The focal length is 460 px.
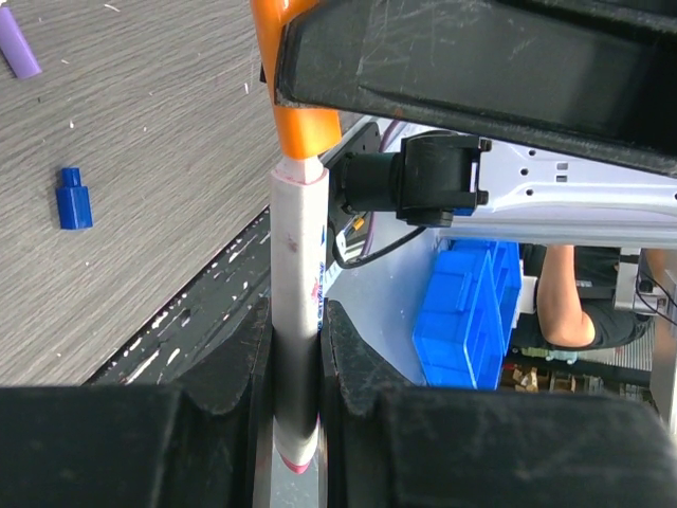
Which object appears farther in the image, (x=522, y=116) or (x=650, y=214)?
(x=650, y=214)

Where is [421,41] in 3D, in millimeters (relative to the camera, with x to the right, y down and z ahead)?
(13, -35, 77)

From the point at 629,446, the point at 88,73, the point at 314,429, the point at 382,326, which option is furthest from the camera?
the point at 382,326

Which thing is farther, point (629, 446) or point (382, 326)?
point (382, 326)

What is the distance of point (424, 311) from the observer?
2.473 feet

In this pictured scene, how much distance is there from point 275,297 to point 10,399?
7.4 centimetres

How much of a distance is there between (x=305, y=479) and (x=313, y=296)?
43.9 cm

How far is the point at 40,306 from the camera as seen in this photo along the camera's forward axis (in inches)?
9.04

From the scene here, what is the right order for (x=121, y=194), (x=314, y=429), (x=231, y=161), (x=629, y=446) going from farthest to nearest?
(x=231, y=161) > (x=121, y=194) > (x=314, y=429) > (x=629, y=446)

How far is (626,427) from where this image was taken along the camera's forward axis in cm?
3.4

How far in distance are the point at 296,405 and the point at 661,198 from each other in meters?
0.40

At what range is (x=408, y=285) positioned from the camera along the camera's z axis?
28.10 inches

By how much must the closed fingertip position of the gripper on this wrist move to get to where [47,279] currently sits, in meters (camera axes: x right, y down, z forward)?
(-0.141, -0.005, 0.083)

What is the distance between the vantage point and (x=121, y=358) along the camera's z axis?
27.5cm

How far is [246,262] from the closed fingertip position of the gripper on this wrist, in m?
0.24

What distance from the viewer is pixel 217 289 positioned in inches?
13.70

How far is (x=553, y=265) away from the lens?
1.15 m

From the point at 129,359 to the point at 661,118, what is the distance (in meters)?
0.29

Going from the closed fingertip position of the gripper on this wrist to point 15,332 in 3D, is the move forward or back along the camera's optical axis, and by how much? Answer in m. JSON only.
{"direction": "forward", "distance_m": 0.070}

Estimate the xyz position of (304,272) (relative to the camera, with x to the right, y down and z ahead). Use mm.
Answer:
(-8, 4, 99)

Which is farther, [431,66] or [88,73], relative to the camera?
[88,73]

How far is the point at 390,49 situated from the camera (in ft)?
0.25

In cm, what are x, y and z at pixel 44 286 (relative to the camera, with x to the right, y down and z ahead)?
(-15.7, 1.7, 23.1)

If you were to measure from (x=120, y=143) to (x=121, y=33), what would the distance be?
6.5 cm

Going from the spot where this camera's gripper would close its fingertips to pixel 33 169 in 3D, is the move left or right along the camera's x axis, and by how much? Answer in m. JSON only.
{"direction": "left", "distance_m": 0.142}

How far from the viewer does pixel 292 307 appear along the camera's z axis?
0.10m
